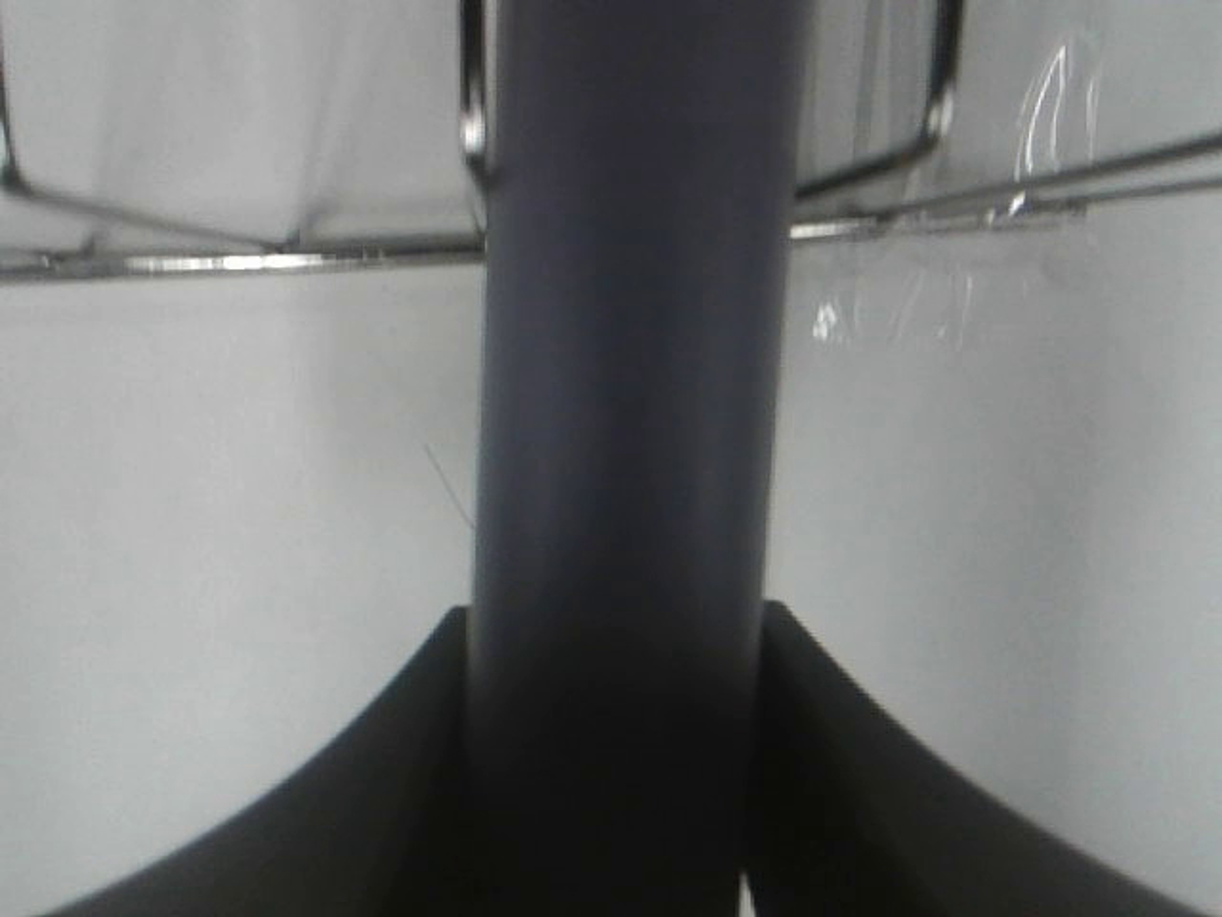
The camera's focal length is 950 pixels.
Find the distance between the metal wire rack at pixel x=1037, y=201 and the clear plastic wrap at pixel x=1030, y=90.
2.1 cm.

